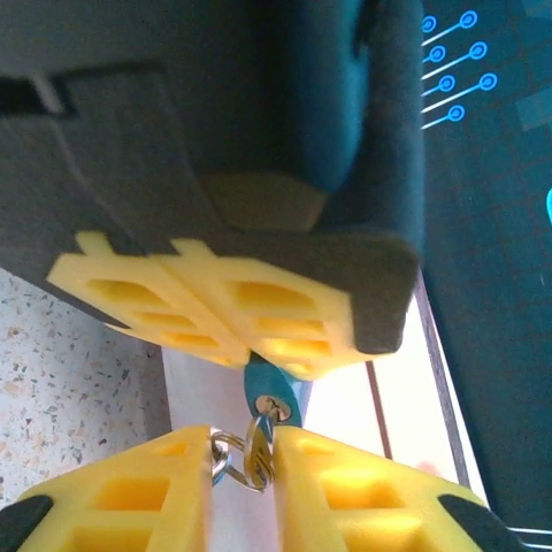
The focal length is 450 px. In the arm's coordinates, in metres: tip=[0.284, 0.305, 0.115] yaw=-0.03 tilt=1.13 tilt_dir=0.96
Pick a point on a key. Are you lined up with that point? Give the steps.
Key: at (260, 446)
Where the gripper would land, going straight down: (13, 456)
Error right in the picture ≈ -0.001 m
Error up in the picture ≈ 0.000 m
Picture right, in the arm's axes = (cos(yaw), sin(yaw)) = (cos(-0.03), sin(-0.03)) = (1.000, -0.030)
Picture up, in the arm's axes = (-sin(yaw), cos(yaw)) = (0.030, 1.000)
Move = error right · picture right + error up · picture up = -0.001 · (1.000, -0.030) + 0.000 · (0.030, 1.000) = (-0.001, 0.000) m
Target = tip + move = (0.284, 0.305) + (-0.001, 0.000) = (0.283, 0.305) m
Length of the move = √((-0.001)² + 0.000²) = 0.001 m
Lined up (within 0.02 m)? 0.001 < 0.02, so yes
